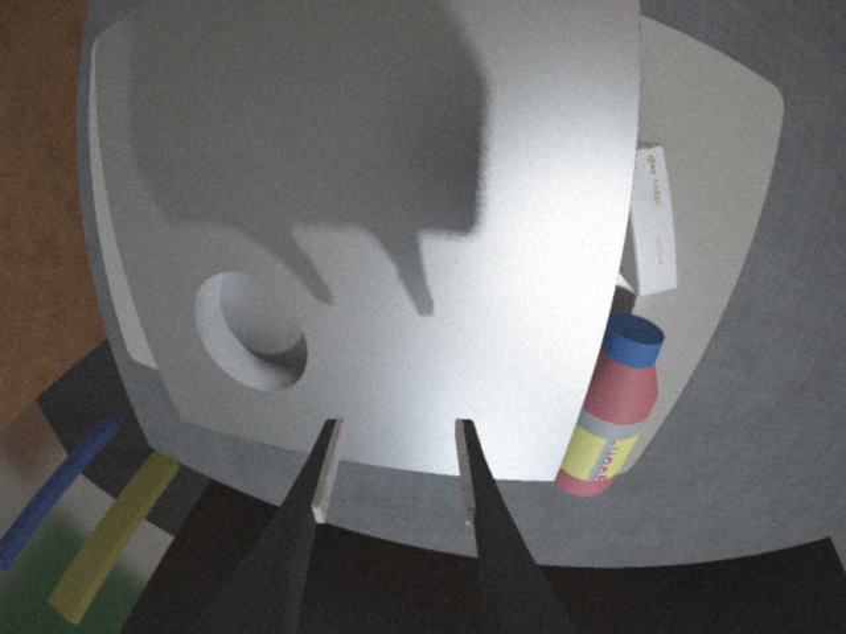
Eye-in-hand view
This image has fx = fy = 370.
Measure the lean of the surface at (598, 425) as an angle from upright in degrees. 61
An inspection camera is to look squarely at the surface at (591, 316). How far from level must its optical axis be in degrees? 90
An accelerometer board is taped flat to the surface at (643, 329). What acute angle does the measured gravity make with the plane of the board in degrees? 0
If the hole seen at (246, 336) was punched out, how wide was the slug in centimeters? 5.5
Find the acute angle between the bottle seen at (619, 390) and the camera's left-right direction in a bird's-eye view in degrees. 88
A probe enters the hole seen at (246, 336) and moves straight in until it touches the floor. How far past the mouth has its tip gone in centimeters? 1.9
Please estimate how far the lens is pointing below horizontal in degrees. 60
